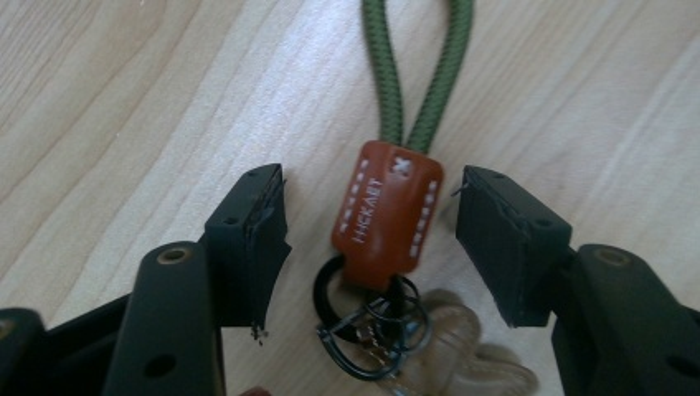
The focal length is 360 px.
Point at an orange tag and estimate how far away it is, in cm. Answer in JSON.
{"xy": [390, 202], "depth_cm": 10.1}
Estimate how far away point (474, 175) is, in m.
0.091
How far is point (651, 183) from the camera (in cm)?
11.4
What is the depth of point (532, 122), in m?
0.113
